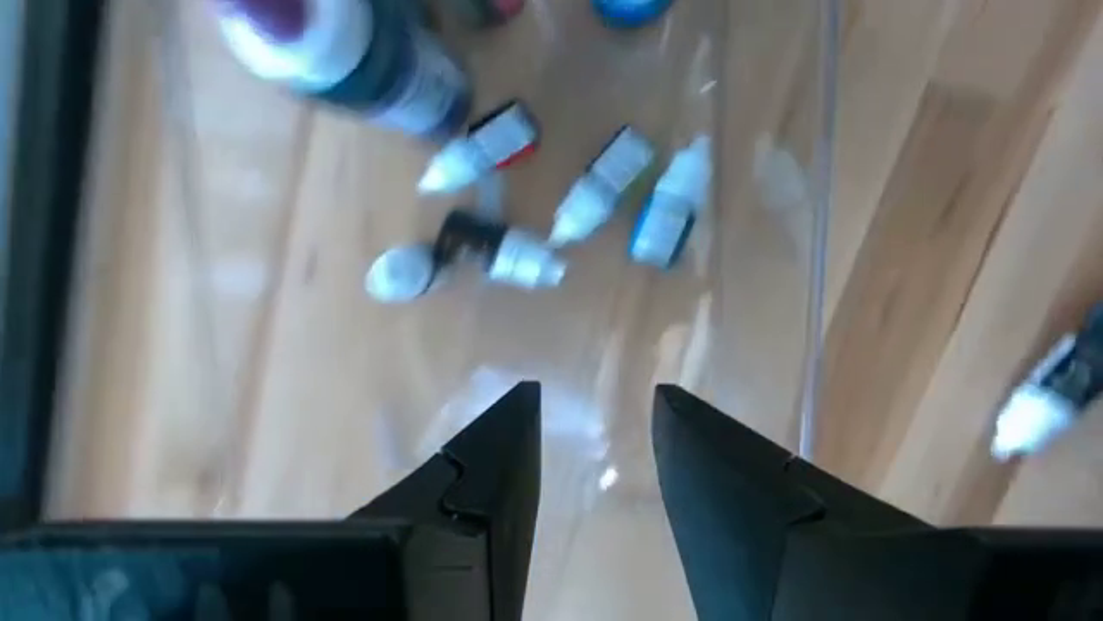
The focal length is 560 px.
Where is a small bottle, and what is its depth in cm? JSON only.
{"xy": [679, 197], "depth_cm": 21.3}
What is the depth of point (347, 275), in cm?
24.0
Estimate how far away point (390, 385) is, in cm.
24.6
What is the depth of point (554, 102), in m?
0.22
